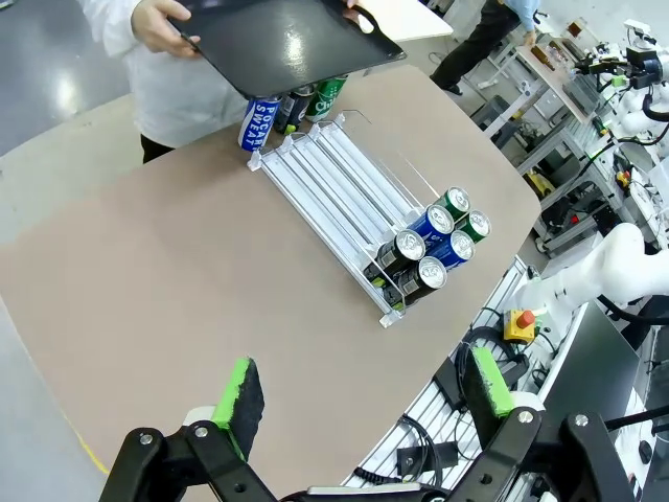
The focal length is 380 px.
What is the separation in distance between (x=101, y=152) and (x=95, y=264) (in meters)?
1.35

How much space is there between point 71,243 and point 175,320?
21.1 centimetres

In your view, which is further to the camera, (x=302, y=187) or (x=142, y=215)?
(x=302, y=187)

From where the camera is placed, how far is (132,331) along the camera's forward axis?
47.6 centimetres

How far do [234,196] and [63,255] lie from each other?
0.30m

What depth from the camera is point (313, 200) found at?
680mm

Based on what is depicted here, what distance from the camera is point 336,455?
1.719ft

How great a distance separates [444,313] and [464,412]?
0.28m

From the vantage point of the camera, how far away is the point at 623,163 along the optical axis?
1.88 meters

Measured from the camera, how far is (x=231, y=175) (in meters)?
0.64

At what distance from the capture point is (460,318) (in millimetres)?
720

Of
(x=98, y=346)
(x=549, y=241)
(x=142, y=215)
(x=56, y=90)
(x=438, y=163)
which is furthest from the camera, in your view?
(x=549, y=241)

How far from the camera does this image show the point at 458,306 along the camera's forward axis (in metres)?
0.73

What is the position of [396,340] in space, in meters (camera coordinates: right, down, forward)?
(0.096, 0.125, 0.643)

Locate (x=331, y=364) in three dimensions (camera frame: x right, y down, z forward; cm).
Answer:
(-1.5, 15.0, 57.8)

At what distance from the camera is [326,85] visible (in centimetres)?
67.6

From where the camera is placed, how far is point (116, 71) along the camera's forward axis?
5.442ft

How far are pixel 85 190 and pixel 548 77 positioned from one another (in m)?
2.41

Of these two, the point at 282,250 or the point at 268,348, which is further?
the point at 282,250

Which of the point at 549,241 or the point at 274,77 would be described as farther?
the point at 549,241

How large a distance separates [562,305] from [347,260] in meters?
0.63

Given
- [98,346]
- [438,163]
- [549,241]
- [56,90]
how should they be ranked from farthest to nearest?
[549,241] → [56,90] → [438,163] → [98,346]

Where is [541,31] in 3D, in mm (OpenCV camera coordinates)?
(1639, -1933, 2347)
